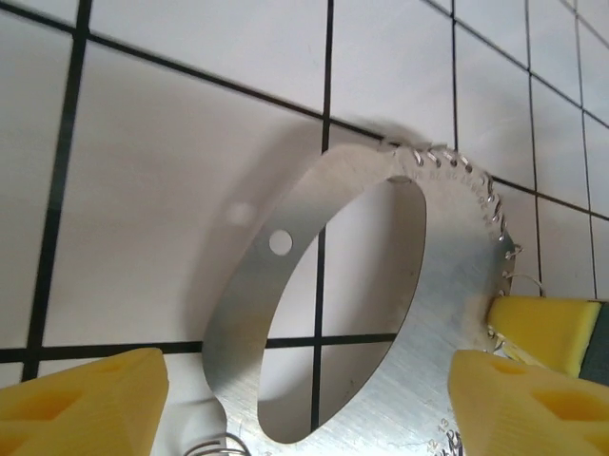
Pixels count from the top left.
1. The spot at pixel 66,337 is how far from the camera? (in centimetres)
The depth is 11.0 cm.
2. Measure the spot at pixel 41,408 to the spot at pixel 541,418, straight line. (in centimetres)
That's roughly 9.1 cm.
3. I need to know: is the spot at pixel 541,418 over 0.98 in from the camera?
yes
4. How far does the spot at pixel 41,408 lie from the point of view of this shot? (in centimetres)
The camera is 7.3 cm from the spot at pixel 41,408.
